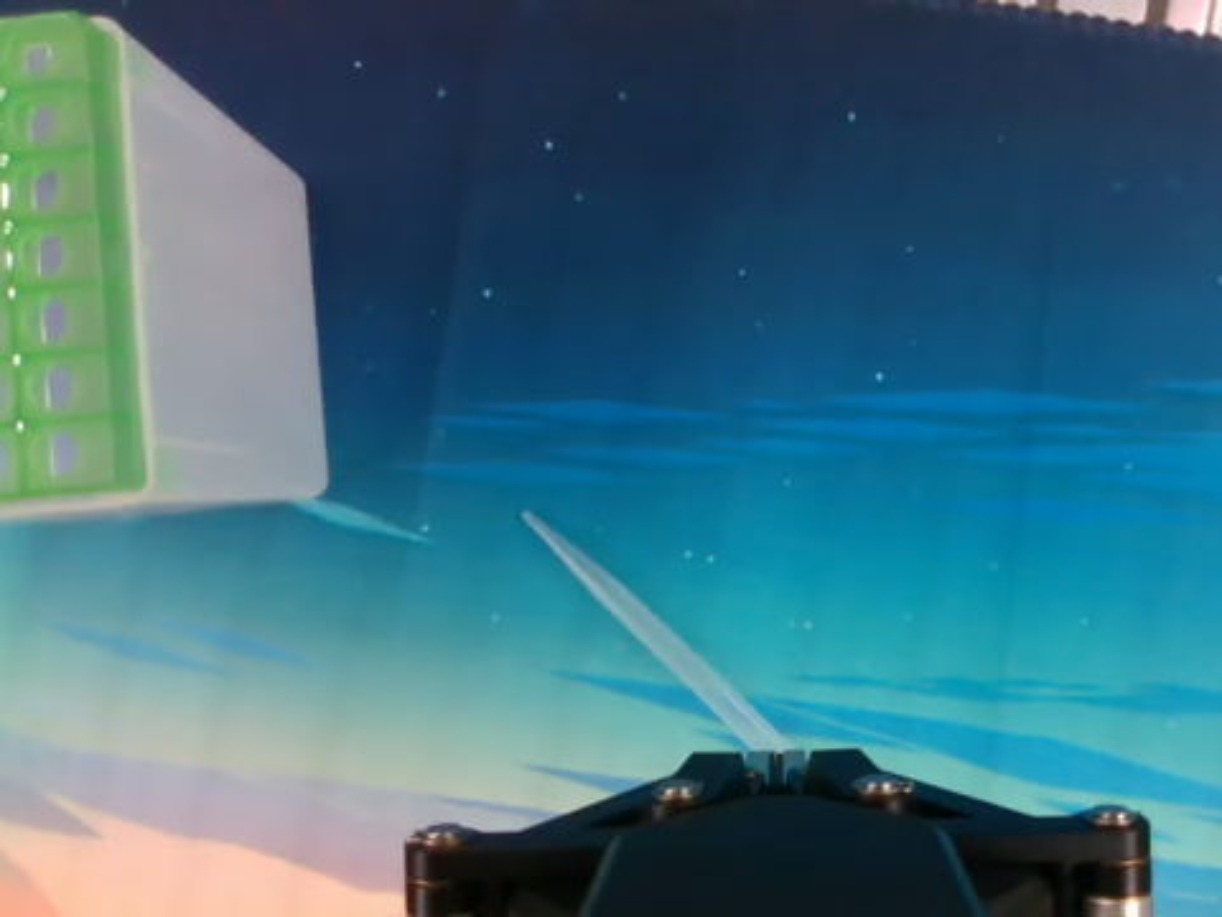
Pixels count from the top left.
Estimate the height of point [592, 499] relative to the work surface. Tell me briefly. It's 0.0 cm up.
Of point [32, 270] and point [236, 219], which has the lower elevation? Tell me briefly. Point [236, 219] is lower.
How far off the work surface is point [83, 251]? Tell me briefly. Its height is 13.1 cm.
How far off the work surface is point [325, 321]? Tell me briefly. Its height is 0.0 cm.
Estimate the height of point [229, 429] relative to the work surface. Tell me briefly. It's 7.6 cm up.
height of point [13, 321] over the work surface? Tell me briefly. It's 13.3 cm up.
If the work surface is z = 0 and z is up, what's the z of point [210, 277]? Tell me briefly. It's 8.3 cm up.
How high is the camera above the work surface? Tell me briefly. The camera is at 41.8 cm.
